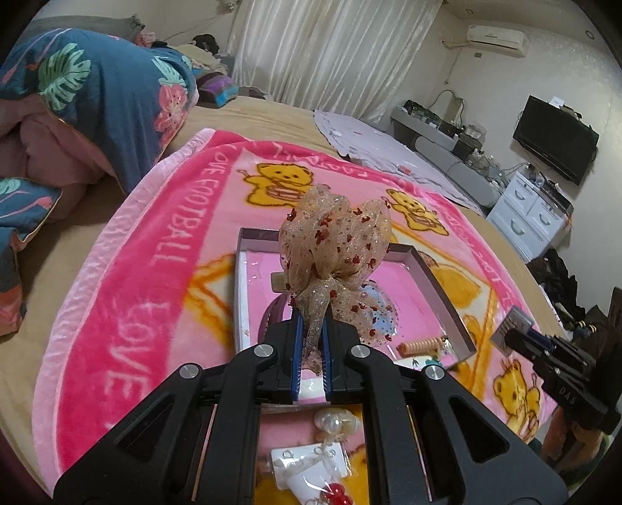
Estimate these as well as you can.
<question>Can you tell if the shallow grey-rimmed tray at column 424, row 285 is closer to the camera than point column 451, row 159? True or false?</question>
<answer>True.</answer>
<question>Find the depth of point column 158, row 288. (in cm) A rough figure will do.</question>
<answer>24 centimetres or so.</answer>
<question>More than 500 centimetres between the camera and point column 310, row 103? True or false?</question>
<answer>False.</answer>
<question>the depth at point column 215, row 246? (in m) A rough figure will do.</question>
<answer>Maybe 0.32 metres.</answer>
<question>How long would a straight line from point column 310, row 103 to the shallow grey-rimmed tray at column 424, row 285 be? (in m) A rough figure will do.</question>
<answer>About 2.58 metres.</answer>
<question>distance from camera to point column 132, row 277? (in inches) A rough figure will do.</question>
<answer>Roughly 9 inches.</answer>
